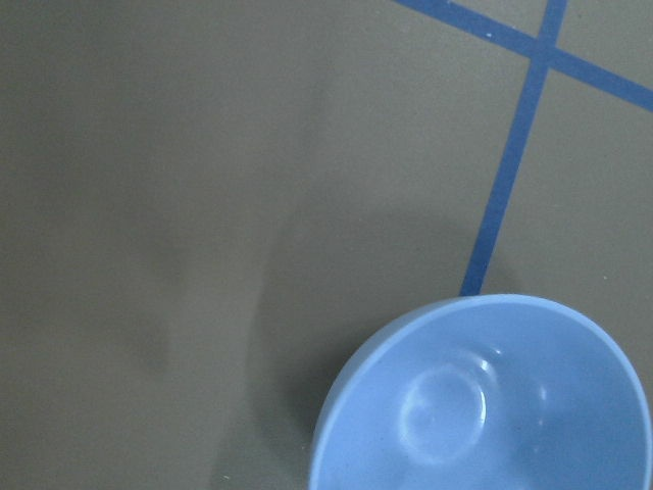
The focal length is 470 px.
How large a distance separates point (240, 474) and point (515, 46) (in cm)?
23.2

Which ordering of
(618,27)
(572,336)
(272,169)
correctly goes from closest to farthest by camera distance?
1. (572,336)
2. (272,169)
3. (618,27)

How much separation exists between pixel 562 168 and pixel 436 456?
0.149 m

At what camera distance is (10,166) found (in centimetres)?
18.4

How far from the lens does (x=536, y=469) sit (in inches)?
8.32

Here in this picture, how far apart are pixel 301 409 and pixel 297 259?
68 mm

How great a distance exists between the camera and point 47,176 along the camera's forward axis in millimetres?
186

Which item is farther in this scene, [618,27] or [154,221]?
[618,27]

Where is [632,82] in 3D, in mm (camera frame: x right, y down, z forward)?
(152, -82, 234)

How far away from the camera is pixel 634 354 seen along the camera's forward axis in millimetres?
247

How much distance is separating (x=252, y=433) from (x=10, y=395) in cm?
9.9

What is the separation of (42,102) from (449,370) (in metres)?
0.202

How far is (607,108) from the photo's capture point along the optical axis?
23.2 centimetres

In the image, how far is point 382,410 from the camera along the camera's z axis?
0.204m

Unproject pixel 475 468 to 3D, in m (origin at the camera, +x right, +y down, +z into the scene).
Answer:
(0.068, 0.101, 0.217)

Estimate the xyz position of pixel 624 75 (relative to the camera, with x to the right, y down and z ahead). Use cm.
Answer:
(14.7, -8.5, 23.3)

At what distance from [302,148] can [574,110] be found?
0.442 feet

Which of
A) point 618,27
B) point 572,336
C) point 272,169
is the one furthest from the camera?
point 618,27

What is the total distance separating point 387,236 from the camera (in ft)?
0.706

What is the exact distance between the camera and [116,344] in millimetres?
196

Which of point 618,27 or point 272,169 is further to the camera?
point 618,27

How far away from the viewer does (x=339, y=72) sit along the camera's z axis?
0.205 metres

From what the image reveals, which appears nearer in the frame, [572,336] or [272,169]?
[572,336]
